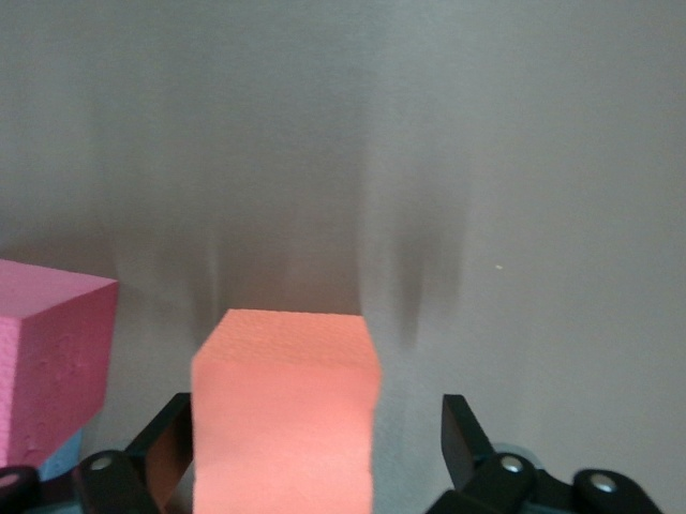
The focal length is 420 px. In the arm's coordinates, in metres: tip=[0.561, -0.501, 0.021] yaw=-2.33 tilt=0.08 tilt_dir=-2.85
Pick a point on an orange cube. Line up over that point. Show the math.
Orange cube: pixel (284, 407)
Going straight down, the gripper lands at: (320, 418)
Offset right in the image ≈ -0.010 m
Offset up in the image ≈ 0.025 m
Image right, in the arm's axes = (cos(yaw), sin(yaw)) = (cos(-2.33), sin(-2.33)) = (-0.688, -0.725)
Image up, in the arm's axes = (-sin(yaw), cos(yaw)) = (0.725, -0.688)
Move = offset right × image right + offset up × image up = -0.010 × (-0.688, -0.725) + 0.025 × (0.725, -0.688) = (0.025, -0.010) m
New position = tip + move = (0.561, -0.501) + (0.025, -0.010) = (0.586, -0.511) m
Distance to move = √(0.025² + (-0.010)²) = 0.027 m
Lined up already (within 0.02 m)? 0.027 ≥ 0.02, so no
